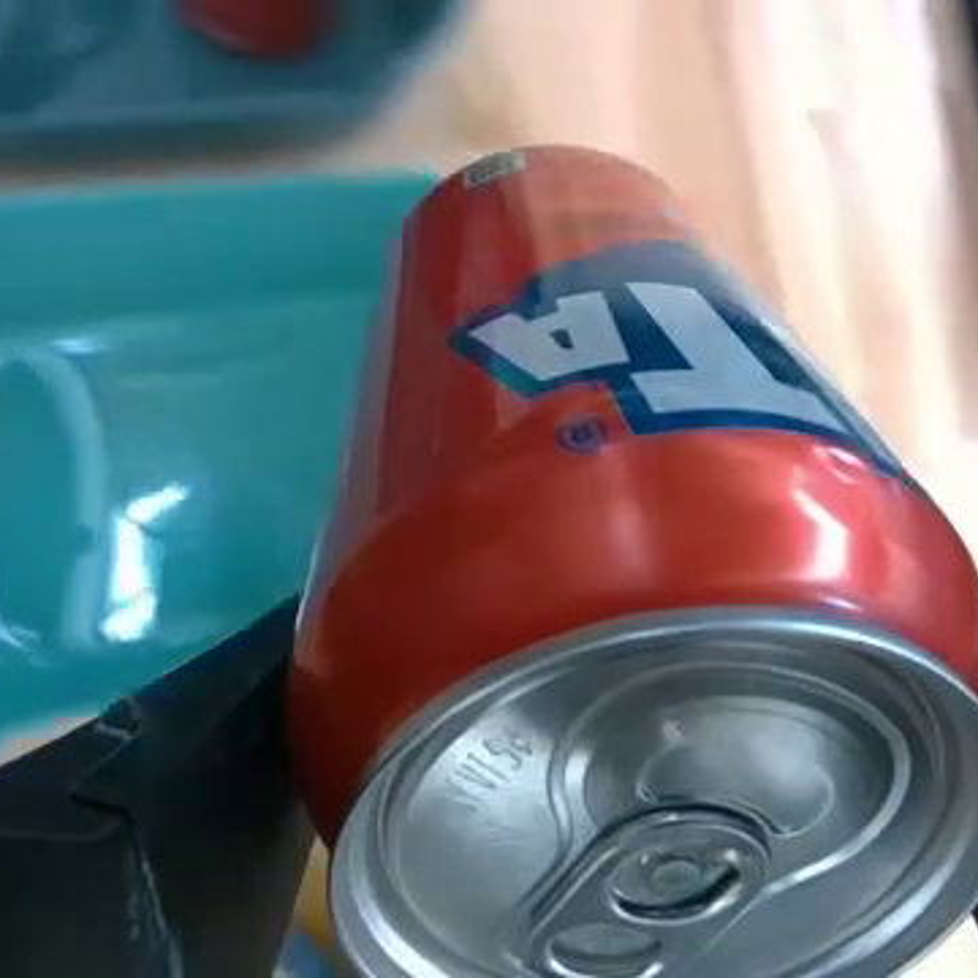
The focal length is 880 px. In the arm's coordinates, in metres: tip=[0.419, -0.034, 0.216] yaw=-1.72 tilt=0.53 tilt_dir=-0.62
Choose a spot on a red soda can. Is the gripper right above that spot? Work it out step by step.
Red soda can: pixel (620, 677)
Going straight down, the gripper lands at: (642, 638)
Error right in the image ≈ -0.017 m
Error up in the image ≈ 0.000 m
Image right, in the arm's axes = (cos(yaw), sin(yaw)) = (cos(-1.72), sin(-1.72)) = (-0.149, -0.989)
Image up, in the arm's axes = (-sin(yaw), cos(yaw)) = (0.989, -0.149)
Move = error right × image right + error up × image up = -0.017 × (-0.149, -0.989) + 0.000 × (0.989, -0.149) = (0.003, 0.017) m
Goal = tip + move = (0.419, -0.034) + (0.003, 0.017) = (0.422, -0.017) m
Length of the move = √(0.003² + 0.017²) = 0.017 m
Lined up (within 0.02 m)? 0.017 < 0.02, so yes
